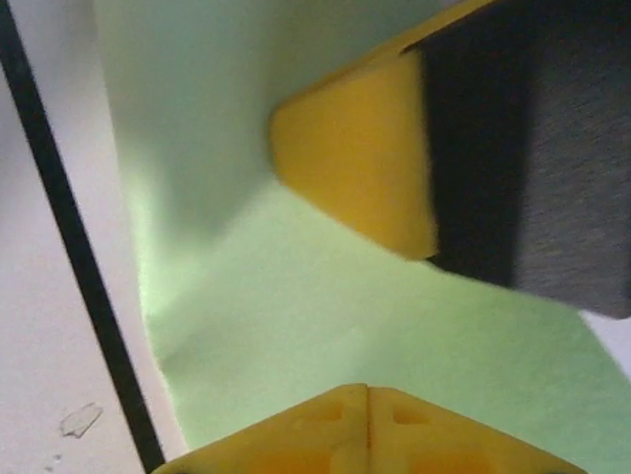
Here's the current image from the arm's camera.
Which is closer: the surface at (407,102), the paper at (326,335)?
The surface at (407,102), I think.
What is the depth value of the surface at (229,246)?
Estimated at 109 millimetres.
What's the distance from my viewpoint to the surface at (348,334)?
I'd say 125 millimetres.
Checking: how far is the surface at (251,183) from my camera right now?
It's roughly 111 millimetres from the lens.
Camera distance of the surface at (372,470)?
Roughly 67 millimetres.
How far off is the surface at (125,77) from the paper at (326,335)?
My estimate is 65 millimetres.
How much distance separates the camera from the surface at (125,77)?
98 millimetres from the camera.
How far away from the viewer does the surface at (539,227) sit?
85 millimetres from the camera.
